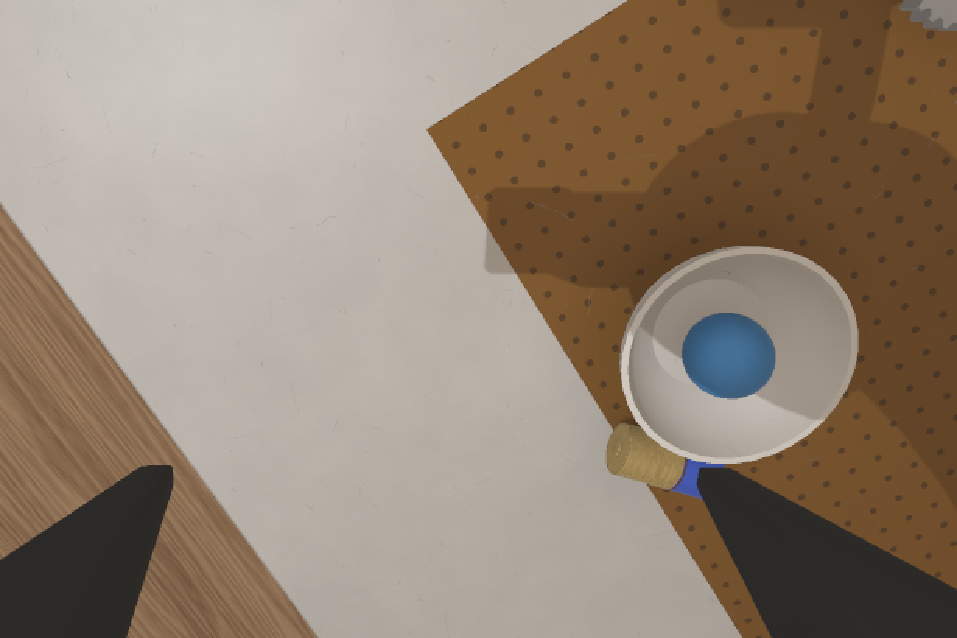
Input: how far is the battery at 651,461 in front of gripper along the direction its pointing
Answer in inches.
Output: 8.8 inches
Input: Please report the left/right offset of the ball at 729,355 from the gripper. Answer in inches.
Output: right: 5.8 inches
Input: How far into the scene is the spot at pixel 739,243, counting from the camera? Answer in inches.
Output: 14.7 inches
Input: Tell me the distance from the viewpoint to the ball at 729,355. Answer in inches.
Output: 13.6 inches
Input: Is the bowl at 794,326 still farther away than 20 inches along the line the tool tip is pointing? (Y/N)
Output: N
